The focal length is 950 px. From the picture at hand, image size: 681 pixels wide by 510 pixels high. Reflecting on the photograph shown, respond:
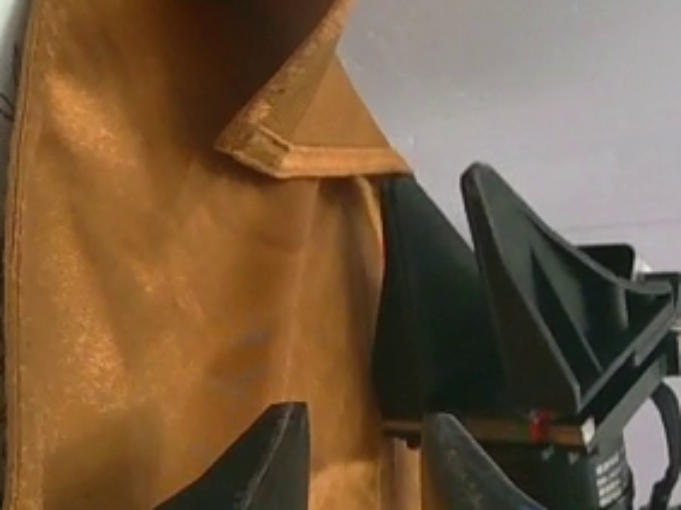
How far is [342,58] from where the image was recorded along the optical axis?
321 mm

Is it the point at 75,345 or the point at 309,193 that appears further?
the point at 309,193

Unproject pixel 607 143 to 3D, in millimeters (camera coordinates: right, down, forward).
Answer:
(136, -56, 480)

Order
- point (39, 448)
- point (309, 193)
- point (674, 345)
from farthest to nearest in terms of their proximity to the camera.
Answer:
point (674, 345)
point (309, 193)
point (39, 448)

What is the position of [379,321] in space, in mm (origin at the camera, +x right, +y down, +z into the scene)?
(13, 23, 324)

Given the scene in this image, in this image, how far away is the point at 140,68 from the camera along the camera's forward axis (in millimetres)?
152

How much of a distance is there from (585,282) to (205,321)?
19.3cm

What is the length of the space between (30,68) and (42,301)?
0.03 metres

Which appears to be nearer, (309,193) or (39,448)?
(39,448)

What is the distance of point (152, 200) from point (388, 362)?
0.18 meters

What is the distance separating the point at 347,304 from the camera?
0.29 m

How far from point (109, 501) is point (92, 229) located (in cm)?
3.8

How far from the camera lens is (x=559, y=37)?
12.82 inches

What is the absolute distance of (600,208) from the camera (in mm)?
645

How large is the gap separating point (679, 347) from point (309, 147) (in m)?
0.20

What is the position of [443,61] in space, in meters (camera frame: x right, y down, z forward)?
(0.037, -0.068, 0.338)

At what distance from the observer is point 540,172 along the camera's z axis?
53.7 centimetres

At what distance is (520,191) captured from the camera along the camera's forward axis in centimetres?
58.4

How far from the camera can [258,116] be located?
0.18 m

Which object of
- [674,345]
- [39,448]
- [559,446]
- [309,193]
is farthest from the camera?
[674,345]

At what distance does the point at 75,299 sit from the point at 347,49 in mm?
205

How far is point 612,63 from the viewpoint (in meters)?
0.35
